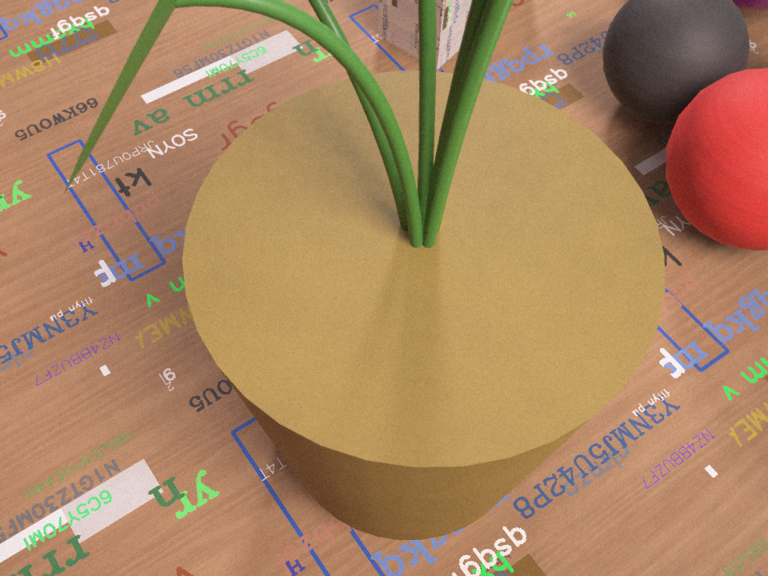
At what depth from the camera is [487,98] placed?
11.61 inches

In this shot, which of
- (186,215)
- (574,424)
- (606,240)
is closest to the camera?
(574,424)

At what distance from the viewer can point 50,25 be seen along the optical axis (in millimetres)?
487

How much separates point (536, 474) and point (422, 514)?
0.270 ft

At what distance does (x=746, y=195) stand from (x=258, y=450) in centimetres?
21.9

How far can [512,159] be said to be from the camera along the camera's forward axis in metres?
0.28

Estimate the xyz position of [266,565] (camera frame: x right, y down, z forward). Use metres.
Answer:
(-0.043, 0.101, 0.336)

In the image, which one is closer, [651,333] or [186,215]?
[651,333]

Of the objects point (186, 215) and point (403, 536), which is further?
point (186, 215)

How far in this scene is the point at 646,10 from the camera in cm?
41.5

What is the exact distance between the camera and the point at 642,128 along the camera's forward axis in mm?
456

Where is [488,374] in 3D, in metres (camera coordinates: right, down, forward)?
(0.027, 0.023, 0.241)

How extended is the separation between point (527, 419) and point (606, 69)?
0.839ft

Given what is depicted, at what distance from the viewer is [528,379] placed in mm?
240

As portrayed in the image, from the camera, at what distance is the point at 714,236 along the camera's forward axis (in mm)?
397

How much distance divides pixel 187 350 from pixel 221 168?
12.7 cm

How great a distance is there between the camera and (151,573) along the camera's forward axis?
33.3 centimetres

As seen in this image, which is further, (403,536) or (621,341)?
(403,536)

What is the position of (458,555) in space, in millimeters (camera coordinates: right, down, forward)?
(27, 99, 339)

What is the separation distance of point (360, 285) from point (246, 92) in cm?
23.9

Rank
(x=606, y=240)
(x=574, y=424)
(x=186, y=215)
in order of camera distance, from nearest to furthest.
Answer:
(x=574, y=424) < (x=606, y=240) < (x=186, y=215)

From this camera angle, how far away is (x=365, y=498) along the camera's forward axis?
0.28 metres

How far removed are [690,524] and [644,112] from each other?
0.19 meters
